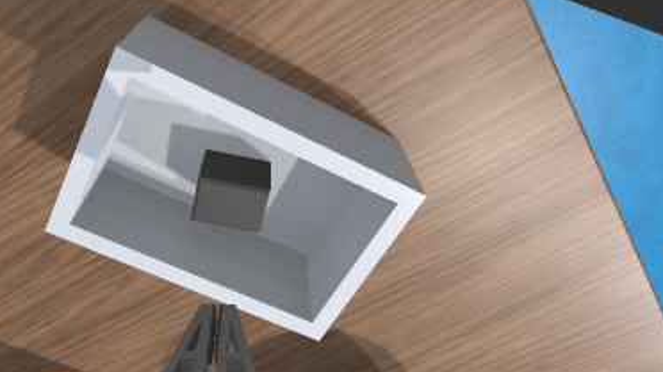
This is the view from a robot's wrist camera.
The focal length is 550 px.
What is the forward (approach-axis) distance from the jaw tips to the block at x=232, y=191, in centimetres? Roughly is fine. around 7 centimetres
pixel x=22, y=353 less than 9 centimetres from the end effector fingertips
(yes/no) no
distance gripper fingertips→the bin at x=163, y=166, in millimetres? around 108 millimetres
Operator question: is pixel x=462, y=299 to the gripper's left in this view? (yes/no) no
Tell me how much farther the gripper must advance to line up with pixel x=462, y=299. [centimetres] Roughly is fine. around 10 centimetres
